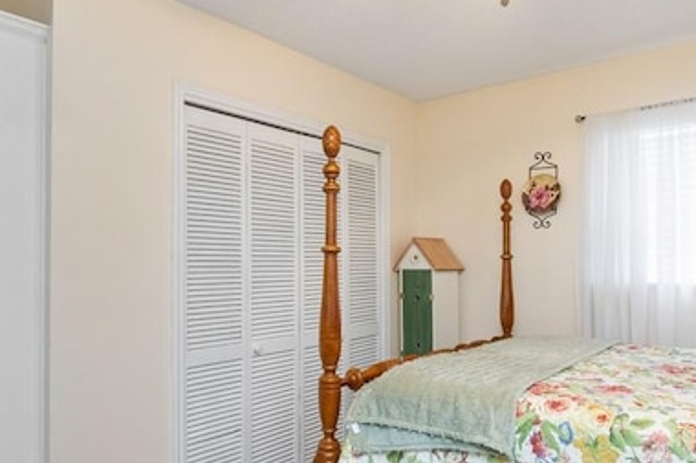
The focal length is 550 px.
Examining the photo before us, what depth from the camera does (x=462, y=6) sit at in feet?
8.56

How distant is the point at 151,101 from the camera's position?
7.96 ft

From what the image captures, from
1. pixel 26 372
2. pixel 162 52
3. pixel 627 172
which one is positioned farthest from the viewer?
pixel 627 172

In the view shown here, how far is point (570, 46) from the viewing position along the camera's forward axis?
308cm

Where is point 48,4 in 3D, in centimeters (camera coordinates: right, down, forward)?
(-114, -85, 216)

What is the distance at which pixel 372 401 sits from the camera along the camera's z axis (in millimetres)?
1867

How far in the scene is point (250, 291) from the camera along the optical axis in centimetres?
282

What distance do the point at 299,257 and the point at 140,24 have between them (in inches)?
55.0

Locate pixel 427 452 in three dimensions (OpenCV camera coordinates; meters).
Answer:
(0.26, 0.73, 1.75)

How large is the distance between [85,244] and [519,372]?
68.0 inches

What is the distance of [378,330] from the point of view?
3.68 m

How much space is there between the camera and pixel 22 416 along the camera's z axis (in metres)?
2.00

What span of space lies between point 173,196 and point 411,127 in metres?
2.12

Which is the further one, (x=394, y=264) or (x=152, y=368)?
(x=394, y=264)

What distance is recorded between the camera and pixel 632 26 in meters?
2.83

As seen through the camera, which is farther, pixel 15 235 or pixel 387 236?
pixel 387 236

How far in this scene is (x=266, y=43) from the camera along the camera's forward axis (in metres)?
2.98

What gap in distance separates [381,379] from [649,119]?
2.24 metres

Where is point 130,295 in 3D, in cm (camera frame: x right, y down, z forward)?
(-91, 28, 228)

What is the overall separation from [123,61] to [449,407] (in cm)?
190

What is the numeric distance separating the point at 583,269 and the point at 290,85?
2.01 metres

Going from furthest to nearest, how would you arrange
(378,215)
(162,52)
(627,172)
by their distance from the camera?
(378,215), (627,172), (162,52)

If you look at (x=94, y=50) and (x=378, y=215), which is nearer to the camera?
(x=94, y=50)
